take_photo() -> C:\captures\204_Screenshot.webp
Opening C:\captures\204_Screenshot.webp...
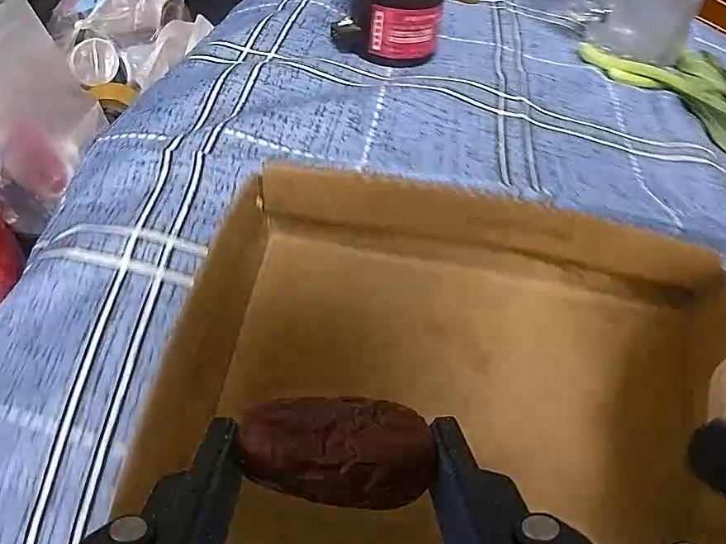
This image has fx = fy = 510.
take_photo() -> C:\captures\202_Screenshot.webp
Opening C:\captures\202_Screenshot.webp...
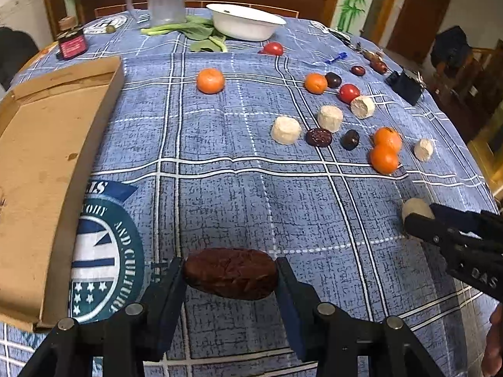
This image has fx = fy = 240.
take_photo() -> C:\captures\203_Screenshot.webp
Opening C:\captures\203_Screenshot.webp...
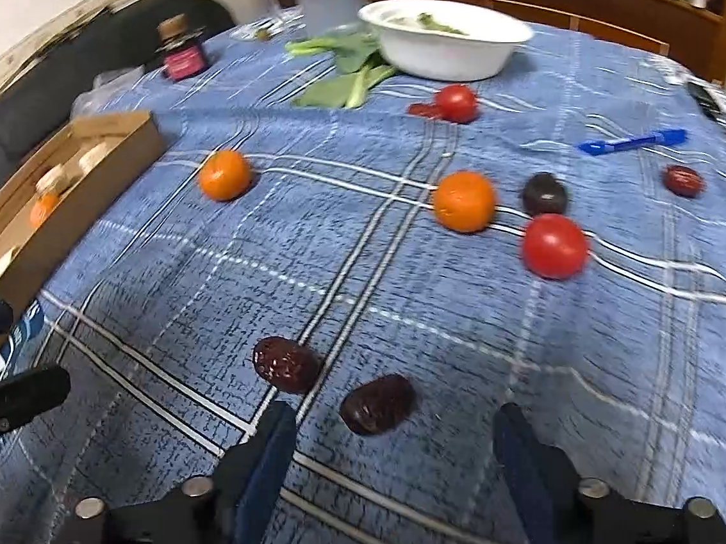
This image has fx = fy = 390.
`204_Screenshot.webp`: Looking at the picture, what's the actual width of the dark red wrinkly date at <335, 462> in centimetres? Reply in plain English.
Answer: The width of the dark red wrinkly date at <335, 462> is 2.5 centimetres.
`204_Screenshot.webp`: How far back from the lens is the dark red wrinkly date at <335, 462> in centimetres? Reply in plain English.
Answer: The image puts the dark red wrinkly date at <335, 462> at a depth of 10.1 centimetres.
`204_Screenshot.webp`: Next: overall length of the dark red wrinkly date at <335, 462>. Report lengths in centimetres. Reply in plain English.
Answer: The longest measurement of the dark red wrinkly date at <335, 462> is around 4.3 centimetres.
